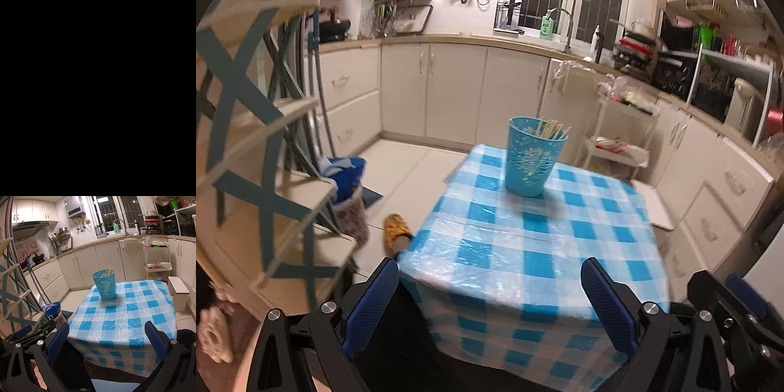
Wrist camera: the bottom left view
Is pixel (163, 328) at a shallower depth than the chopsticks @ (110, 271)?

Yep.

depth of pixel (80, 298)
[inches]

~60.3 inches.

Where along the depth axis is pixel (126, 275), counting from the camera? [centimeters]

~148.9 centimeters.

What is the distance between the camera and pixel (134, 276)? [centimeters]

~145.9 centimeters.

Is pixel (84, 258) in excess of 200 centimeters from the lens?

Nope.

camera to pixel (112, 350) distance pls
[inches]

~13.5 inches.

